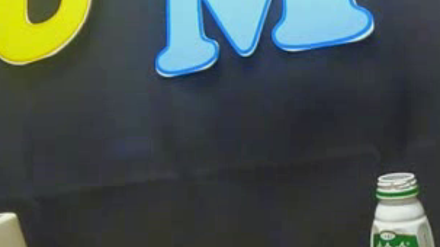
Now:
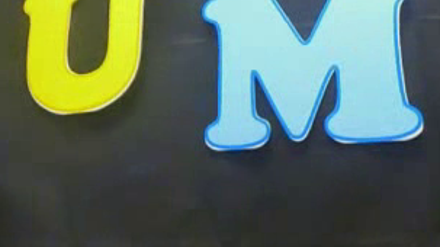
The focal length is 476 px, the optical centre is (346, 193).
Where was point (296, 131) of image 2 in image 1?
[244, 46]
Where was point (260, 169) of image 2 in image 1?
[211, 91]
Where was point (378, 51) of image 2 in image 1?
out of view
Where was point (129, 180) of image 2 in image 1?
[85, 120]
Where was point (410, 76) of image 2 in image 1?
out of view
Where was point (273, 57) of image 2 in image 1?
out of view
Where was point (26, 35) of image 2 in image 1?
out of view
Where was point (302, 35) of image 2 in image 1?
out of view
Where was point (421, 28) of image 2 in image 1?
out of view
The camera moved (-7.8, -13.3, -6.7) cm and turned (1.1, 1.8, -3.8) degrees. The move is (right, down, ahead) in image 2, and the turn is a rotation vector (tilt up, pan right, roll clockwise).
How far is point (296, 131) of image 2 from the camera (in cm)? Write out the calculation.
Match in image 1: (244, 46)
Lens distortion: too large to triangulate
Depth ≈ 73.2 cm
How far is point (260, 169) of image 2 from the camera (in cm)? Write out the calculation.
Match in image 1: (211, 91)
Lens distortion: too large to triangulate
Depth ≈ 74.6 cm
